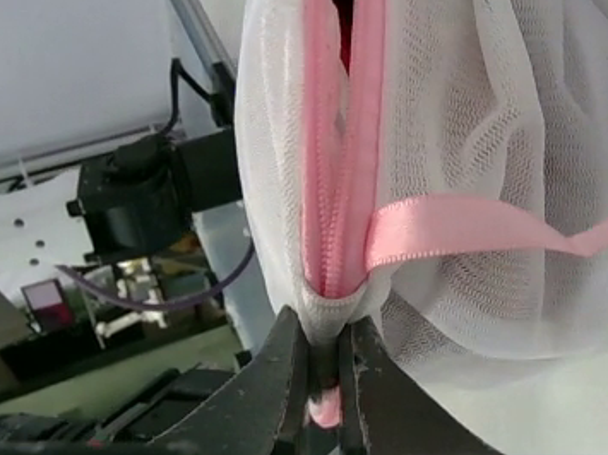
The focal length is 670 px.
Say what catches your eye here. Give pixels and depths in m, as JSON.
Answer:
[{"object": "pink zipper", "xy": [343, 98], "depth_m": 0.130}]

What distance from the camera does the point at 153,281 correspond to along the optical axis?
3.580 m

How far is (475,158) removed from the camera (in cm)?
14.8

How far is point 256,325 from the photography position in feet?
2.849

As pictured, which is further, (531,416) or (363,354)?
(531,416)

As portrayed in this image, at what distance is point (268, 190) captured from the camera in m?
0.139

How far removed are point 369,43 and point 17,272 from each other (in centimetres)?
46.6

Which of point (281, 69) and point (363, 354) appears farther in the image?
point (281, 69)

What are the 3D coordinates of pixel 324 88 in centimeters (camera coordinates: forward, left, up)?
(12.7, -0.4, 2.6)

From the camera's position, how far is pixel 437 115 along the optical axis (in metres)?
0.142

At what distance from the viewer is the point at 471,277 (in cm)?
15.3

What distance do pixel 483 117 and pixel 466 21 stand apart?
0.023m

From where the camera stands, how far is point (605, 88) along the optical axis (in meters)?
0.165

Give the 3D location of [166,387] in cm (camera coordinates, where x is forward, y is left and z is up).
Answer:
(28.7, 5.7, -6.7)

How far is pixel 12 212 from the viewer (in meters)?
0.517

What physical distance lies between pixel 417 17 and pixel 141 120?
0.852 m

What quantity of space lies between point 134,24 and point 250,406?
2.629 feet
